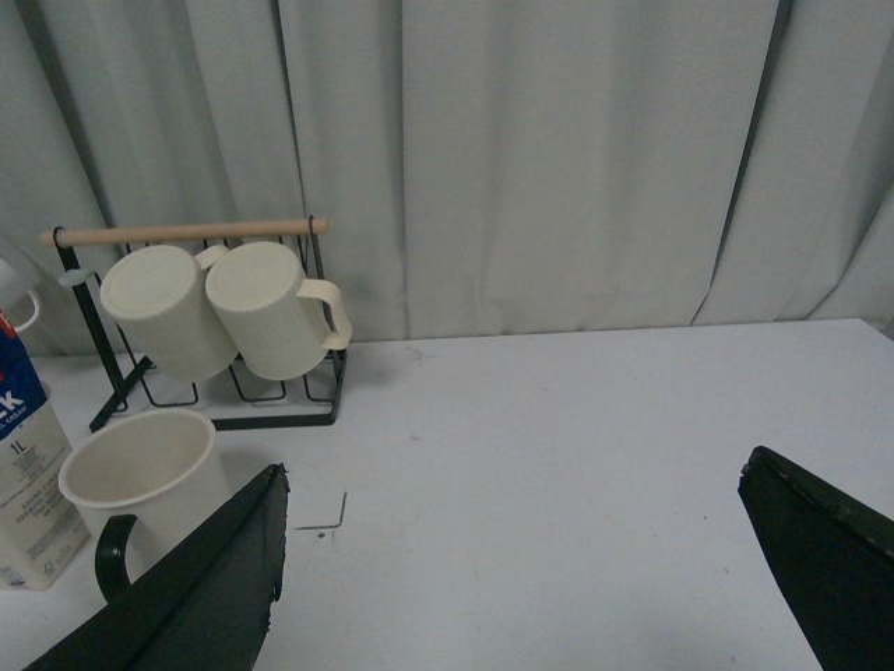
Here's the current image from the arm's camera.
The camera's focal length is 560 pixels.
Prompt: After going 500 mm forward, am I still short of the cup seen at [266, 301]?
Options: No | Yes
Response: No

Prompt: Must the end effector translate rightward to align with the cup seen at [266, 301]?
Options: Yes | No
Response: No

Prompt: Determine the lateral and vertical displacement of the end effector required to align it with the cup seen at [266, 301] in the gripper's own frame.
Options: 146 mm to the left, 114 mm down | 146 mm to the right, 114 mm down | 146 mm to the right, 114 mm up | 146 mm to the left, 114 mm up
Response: 146 mm to the left, 114 mm down

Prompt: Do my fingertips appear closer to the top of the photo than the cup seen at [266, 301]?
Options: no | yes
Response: no

